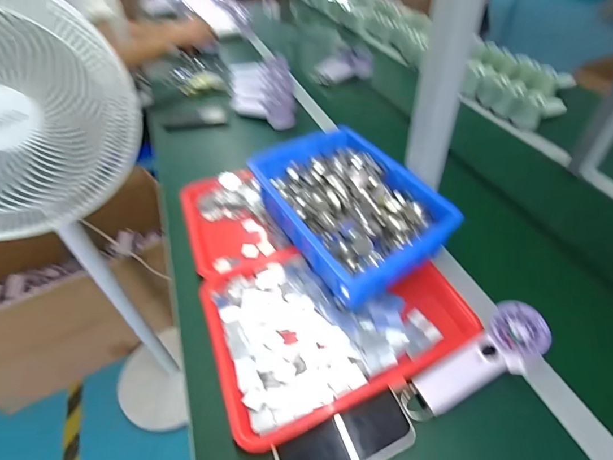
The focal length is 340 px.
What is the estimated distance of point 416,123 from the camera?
486mm

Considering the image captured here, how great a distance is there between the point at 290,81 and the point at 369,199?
0.651 meters

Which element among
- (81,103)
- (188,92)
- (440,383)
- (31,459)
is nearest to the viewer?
(440,383)

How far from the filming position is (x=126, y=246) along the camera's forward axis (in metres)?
1.390

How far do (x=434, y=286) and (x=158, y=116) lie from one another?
82.9 cm

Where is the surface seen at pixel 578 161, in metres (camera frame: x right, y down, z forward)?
(0.594, -0.148, 0.692)

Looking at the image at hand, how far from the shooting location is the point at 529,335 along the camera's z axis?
1.300 ft

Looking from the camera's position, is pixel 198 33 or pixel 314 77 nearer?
pixel 314 77

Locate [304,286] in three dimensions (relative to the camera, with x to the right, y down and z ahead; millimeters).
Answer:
(1, 85, 522)

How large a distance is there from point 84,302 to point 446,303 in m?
1.165

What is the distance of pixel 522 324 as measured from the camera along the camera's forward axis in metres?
0.404

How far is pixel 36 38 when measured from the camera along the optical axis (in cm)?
47.0

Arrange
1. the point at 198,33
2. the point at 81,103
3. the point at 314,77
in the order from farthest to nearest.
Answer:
the point at 198,33
the point at 314,77
the point at 81,103

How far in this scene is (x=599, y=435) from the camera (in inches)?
13.86

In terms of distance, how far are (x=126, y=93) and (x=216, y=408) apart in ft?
1.634

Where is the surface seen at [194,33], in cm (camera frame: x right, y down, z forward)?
(-39.3, -70.2, 127.3)

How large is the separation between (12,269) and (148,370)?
0.654 meters

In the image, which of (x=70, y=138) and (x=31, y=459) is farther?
(x=31, y=459)

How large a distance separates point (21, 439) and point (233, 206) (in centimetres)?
182.3

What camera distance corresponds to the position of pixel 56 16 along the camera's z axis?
0.478 meters

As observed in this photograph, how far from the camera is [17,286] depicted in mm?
1256

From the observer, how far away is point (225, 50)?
1.329m

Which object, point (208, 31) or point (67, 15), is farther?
point (208, 31)
